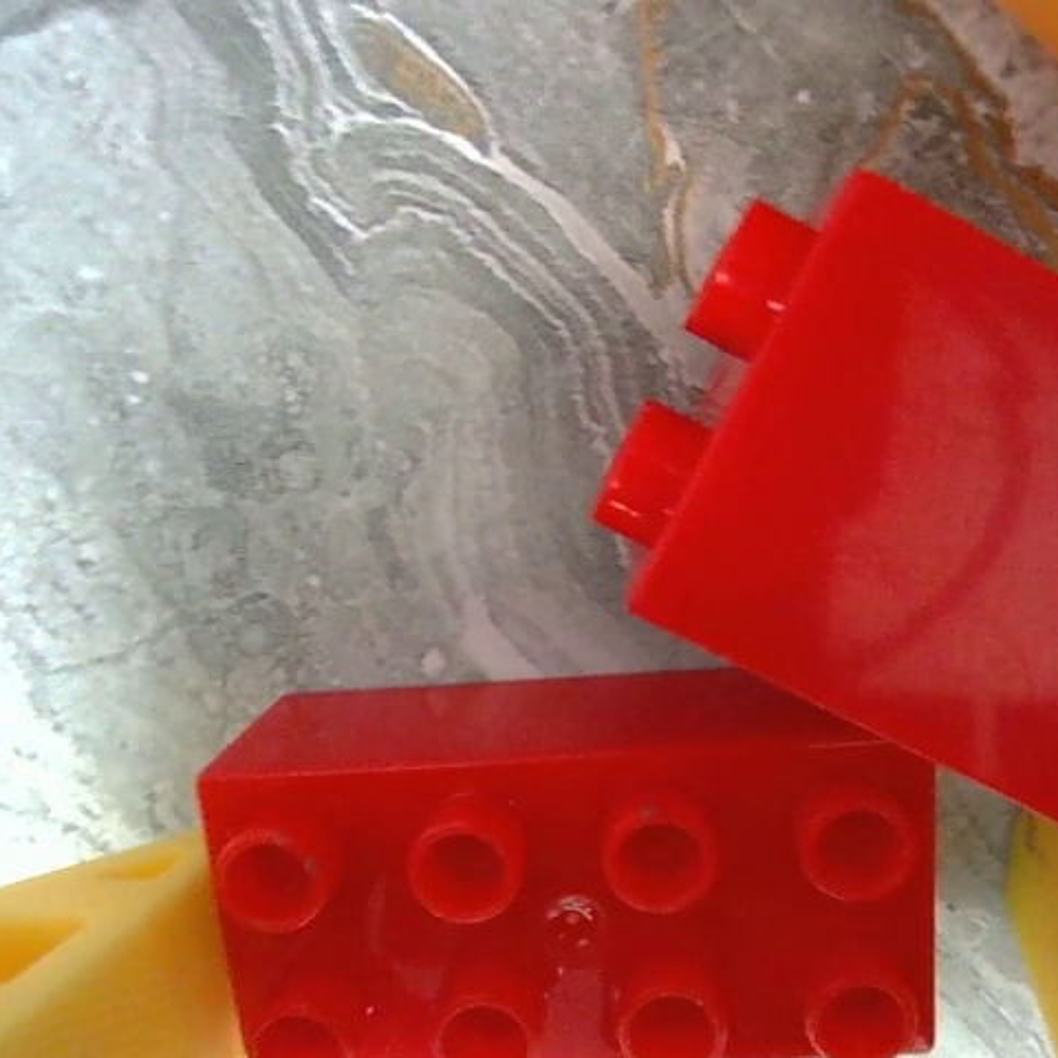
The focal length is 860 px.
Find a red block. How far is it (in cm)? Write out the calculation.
Location: (673, 865)
Edge pixels: (212, 864), (933, 864)
Apparent size = 933 − 212 = 721 px
Real size ≈ 6.1 cm
Depth = focal length × real size ÷ apparent size = 860 × 6.1 ÷ 721 = 7.3 cm
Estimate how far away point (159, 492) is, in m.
0.09
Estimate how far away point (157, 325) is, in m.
0.09
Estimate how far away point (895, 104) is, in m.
0.08
